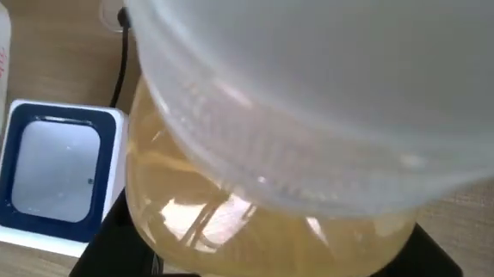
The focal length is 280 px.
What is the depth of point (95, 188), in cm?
18.3
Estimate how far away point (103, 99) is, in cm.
26.9
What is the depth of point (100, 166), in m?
0.184
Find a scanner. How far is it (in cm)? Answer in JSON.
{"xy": [55, 181], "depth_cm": 18.7}
